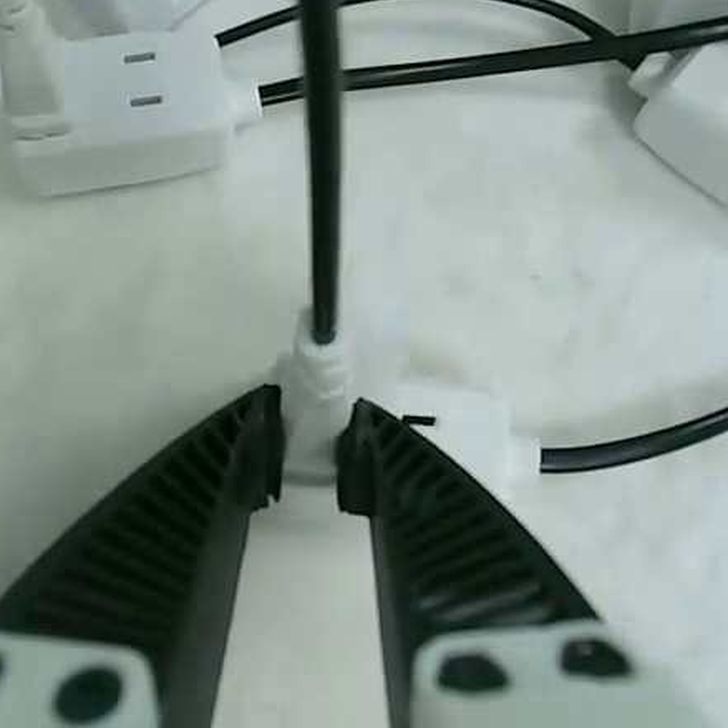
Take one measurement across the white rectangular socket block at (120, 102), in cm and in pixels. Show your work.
True size ~ 3.4 cm
Endpoints: (111, 37), (132, 183)
Size in the image = sqrt((132 - 111)**2 + (183 - 37)**2) = 148 px
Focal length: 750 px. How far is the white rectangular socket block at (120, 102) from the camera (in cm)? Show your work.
Depth = focal length * true size / size in the image = 750 * 3.4 / 148 = 17.2 cm
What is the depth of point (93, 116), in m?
0.170
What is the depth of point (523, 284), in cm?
17.2
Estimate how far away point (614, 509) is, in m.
0.159
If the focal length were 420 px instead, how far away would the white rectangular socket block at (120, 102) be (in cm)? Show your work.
Depth = focal length * true size / size in the image = 420 * 3.4 / 148 = 9.6 cm
